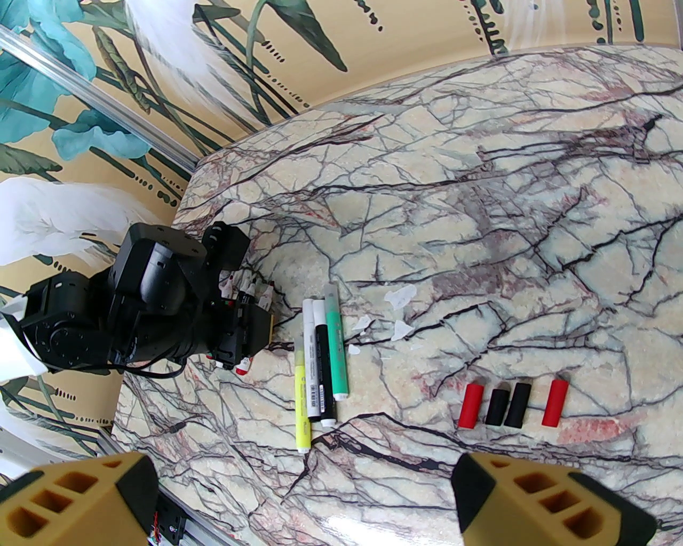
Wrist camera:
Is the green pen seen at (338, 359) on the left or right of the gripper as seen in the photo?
Right!
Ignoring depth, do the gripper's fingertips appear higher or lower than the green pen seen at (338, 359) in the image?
In the image, the gripper's fingertips appear lower than the green pen seen at (338, 359).
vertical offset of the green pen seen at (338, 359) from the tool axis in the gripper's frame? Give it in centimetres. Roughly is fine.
In the gripper's own frame, the vertical correction needed to align with the green pen seen at (338, 359) is 16 cm down.
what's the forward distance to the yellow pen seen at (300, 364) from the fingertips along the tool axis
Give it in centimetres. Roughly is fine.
It's 26 cm.
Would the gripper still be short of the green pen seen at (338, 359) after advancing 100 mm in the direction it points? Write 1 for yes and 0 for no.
1
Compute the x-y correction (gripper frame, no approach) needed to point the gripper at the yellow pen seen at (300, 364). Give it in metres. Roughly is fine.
Shift 0.01 m to the left and 0.19 m down.
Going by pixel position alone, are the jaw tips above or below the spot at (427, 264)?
The jaw tips appear below the spot at (427, 264) in the image.
